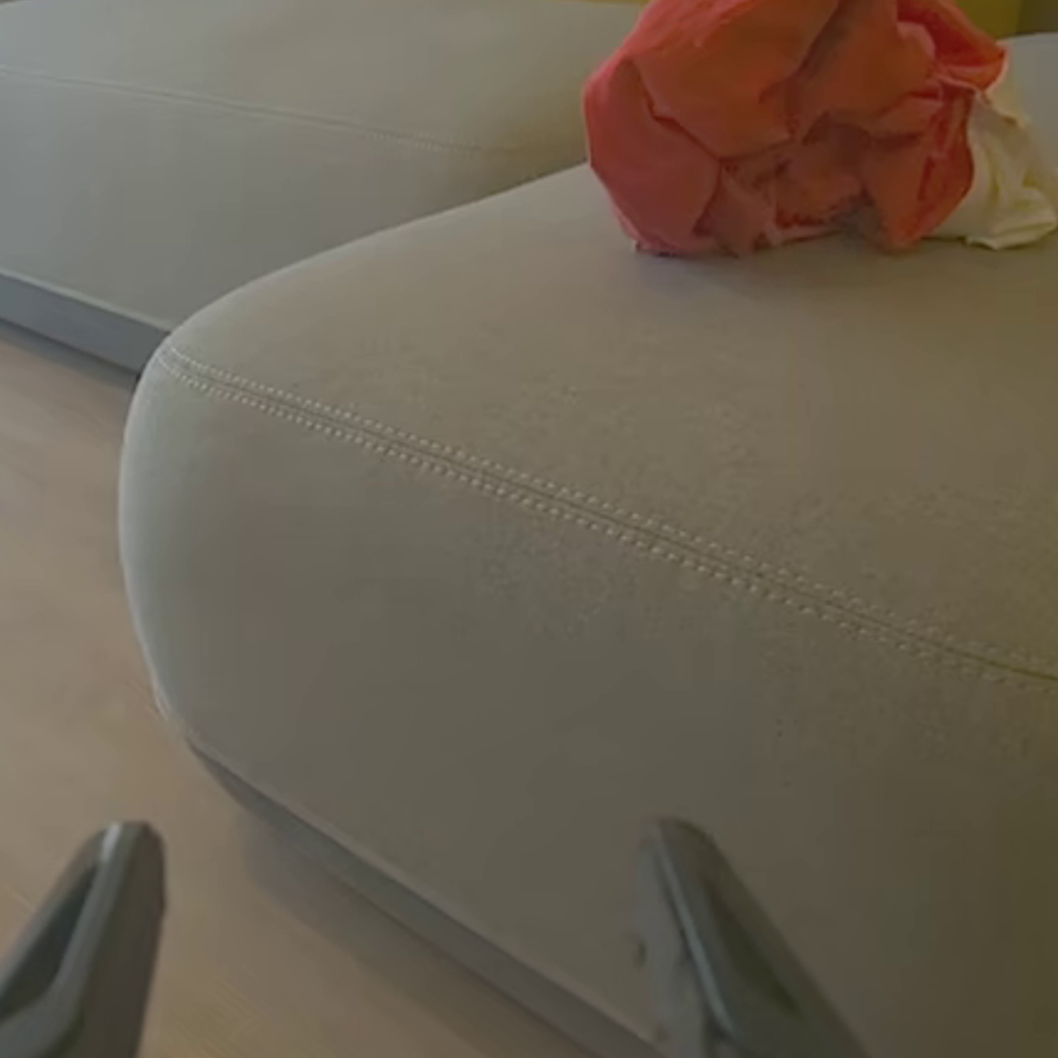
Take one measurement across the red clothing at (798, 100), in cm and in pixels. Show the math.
Physical size ~ 16.2 cm
Opposite edges: (584, 100), (972, 100)
Apparent size = 972 - 584 = 388 px
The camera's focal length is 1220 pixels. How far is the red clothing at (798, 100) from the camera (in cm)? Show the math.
Distance = focal length * physical size / apparent size = 1220 * 16.2 / 388 = 50.9 cm
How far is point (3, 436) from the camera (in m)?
1.343
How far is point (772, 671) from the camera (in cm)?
40.6
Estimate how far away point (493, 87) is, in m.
0.976
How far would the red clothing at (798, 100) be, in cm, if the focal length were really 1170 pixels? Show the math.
Distance = focal length * physical size / apparent size = 1170 * 16.2 / 388 = 48.9 cm
